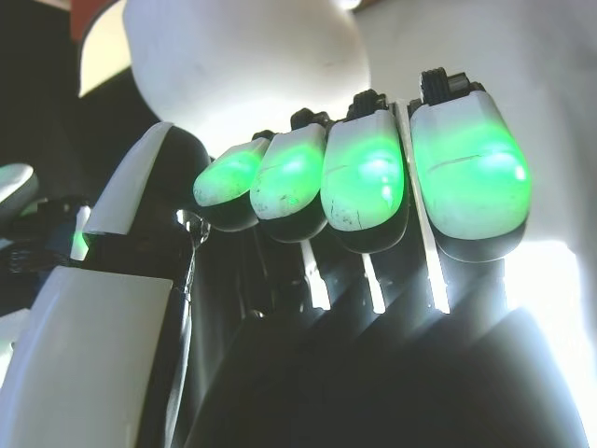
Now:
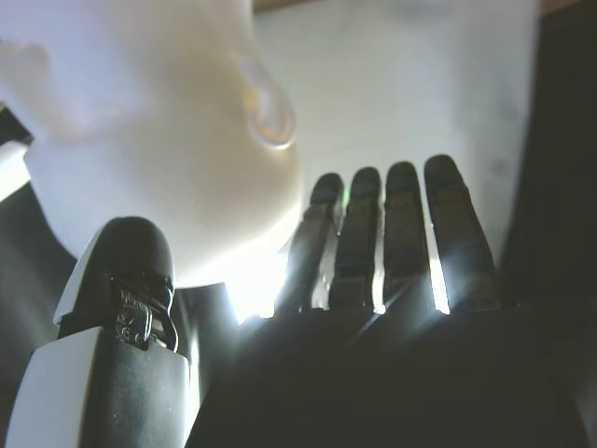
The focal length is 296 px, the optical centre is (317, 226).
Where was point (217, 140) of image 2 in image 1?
out of view
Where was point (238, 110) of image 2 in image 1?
out of view
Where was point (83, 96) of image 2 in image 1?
out of view
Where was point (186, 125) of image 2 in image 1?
out of view
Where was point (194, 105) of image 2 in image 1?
out of view
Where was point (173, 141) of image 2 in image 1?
out of view
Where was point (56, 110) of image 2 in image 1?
out of view
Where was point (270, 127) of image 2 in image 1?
out of view
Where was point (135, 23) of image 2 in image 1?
out of view
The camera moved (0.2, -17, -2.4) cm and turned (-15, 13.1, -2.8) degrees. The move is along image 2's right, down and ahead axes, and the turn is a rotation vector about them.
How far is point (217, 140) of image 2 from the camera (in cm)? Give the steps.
Match in image 1: out of view, so can't triangulate
Depth by eye ≈ 16.4 cm
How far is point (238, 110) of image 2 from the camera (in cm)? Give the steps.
Match in image 1: out of view, so can't triangulate
Depth by eye ≈ 17.0 cm
